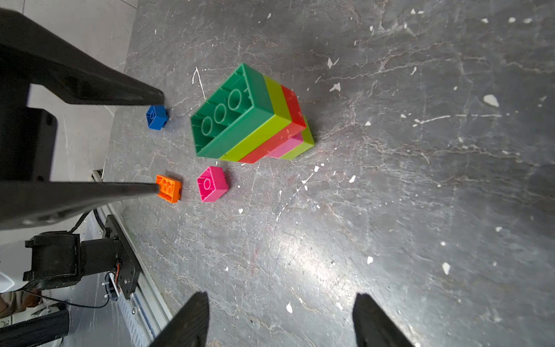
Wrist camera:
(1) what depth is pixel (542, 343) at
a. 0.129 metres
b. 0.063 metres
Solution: a. 0.129 metres
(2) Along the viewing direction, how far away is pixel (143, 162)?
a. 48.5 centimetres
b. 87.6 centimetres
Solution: a. 48.5 centimetres
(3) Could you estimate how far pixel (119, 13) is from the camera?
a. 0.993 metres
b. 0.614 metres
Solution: b. 0.614 metres
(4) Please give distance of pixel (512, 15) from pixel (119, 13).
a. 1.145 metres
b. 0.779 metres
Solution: b. 0.779 metres
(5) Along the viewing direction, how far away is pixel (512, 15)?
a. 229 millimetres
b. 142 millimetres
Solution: b. 142 millimetres
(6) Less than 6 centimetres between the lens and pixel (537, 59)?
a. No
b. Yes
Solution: a. No
